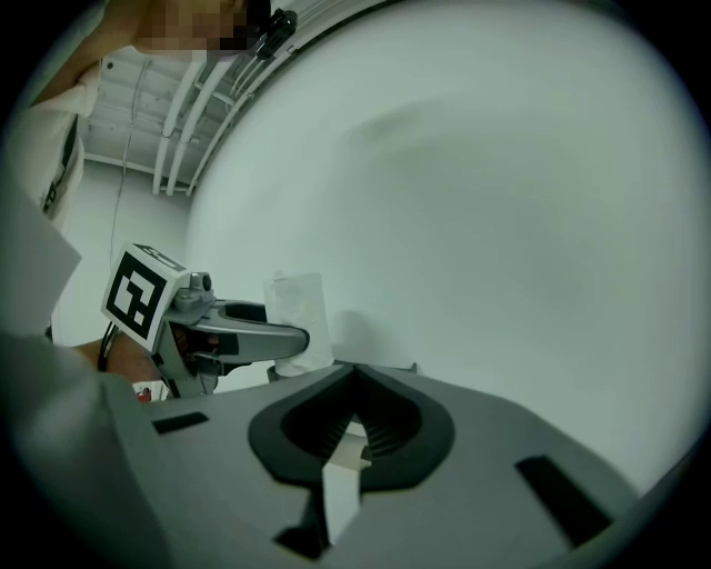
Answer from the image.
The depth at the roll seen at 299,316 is 15 cm.
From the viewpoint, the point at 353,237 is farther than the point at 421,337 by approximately 5 cm.
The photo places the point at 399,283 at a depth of 20 cm.
